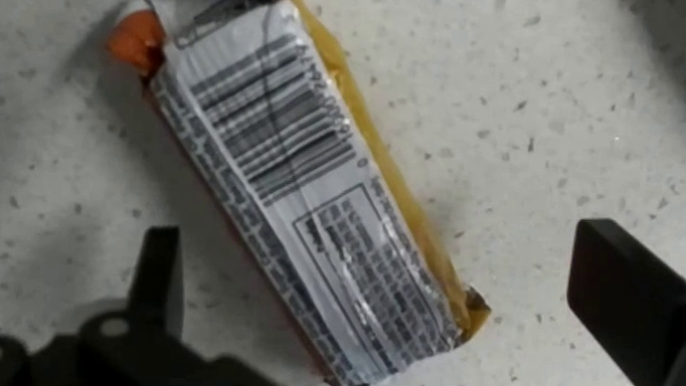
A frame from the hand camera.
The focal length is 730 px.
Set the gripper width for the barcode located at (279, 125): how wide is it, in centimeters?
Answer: 2.5
